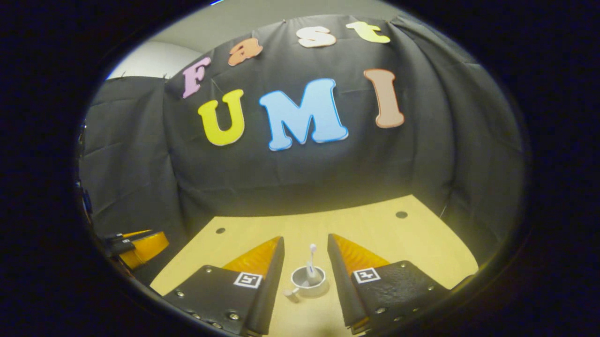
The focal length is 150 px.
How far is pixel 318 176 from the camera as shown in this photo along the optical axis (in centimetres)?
64.9

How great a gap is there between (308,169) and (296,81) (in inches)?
17.27

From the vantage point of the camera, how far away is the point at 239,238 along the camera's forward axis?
61.2 centimetres

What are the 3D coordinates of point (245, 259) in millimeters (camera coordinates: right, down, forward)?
(-42, 77, 93)

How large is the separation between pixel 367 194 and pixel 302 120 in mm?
482

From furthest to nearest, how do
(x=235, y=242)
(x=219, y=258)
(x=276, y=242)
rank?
(x=235, y=242) → (x=219, y=258) → (x=276, y=242)

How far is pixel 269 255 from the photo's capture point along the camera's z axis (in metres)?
0.10

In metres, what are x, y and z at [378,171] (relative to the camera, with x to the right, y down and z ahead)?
(0.354, -0.004, 0.619)

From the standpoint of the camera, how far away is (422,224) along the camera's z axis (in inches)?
16.49

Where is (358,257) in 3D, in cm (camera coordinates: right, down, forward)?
(4.5, 7.4, 9.2)

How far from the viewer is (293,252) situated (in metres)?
0.49

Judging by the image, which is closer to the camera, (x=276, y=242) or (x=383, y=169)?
(x=276, y=242)

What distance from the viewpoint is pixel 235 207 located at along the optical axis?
750mm

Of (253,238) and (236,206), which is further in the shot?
(236,206)

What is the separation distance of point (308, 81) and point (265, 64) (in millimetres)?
228

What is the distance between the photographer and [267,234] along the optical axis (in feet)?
2.06

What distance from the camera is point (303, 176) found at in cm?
65.5

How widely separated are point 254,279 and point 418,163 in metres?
0.82

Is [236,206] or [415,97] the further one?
[236,206]

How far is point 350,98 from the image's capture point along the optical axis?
0.53 meters

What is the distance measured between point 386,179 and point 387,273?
2.203 feet

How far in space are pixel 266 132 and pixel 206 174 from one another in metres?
0.42

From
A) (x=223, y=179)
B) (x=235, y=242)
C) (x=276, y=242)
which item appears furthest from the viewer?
(x=223, y=179)
